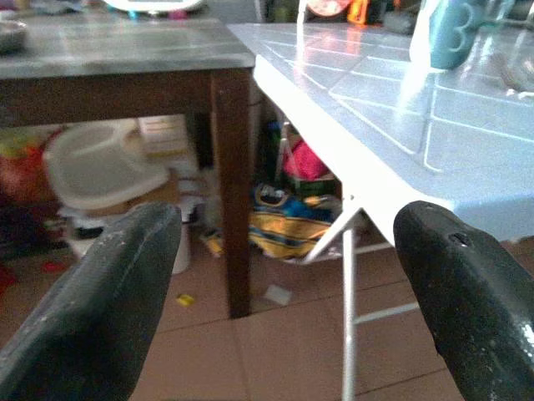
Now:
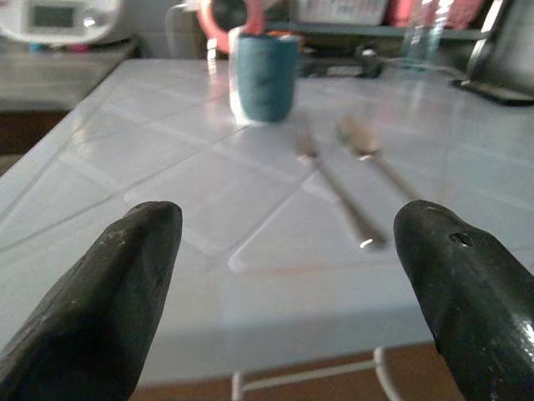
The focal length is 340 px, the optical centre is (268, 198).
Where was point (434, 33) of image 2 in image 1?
out of view
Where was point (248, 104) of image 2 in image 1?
[439, 53]
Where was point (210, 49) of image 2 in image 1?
[301, 12]
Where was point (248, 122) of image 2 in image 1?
[427, 70]
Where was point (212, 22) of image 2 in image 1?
out of view
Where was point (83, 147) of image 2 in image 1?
[336, 89]
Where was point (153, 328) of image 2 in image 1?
on the gripper
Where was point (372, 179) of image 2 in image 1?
out of view
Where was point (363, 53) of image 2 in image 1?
hidden
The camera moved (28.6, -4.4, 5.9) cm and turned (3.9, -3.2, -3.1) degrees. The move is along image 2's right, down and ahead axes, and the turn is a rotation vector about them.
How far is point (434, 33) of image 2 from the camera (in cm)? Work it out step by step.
Same point in image 1: out of view, so can't triangulate
Depth by eye ~ 78.3 cm
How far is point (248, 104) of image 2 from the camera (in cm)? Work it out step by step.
Same point in image 1: (439, 53)
Lens distortion: small
Without the rotation = (439, 53) rotated by (-3.9, 3.2, 3.1) degrees = (466, 86)
Shift in x = 466 - 248 = 218 px
Pixels from centre = 466 - 268 = 198 px
Depth = (focal length * move right - pixels from centre * move ahead) / shift = (340 * 28.6 - 198 * 5.9) / 218 = (9724 - 1168.2) / 218 = 8555.8 / 218 = 39.2 cm
